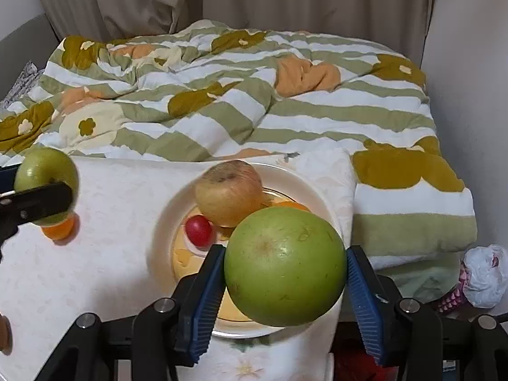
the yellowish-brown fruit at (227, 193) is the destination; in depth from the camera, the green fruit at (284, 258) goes farther
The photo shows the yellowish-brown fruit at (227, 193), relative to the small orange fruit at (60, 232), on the right.
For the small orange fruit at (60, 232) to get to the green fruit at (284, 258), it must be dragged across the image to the right.
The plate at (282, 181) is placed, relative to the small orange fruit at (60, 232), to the right in this shot.
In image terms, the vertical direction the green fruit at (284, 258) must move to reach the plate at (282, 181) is up.
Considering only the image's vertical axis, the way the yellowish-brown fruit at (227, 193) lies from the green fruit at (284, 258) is up.
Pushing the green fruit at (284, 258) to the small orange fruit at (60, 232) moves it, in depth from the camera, farther
